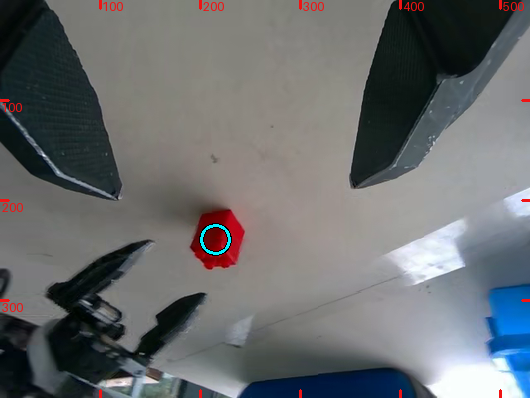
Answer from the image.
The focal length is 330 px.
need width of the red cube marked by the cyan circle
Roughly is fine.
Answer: 41 millimeters
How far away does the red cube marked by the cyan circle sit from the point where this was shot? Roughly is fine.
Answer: 262 millimeters
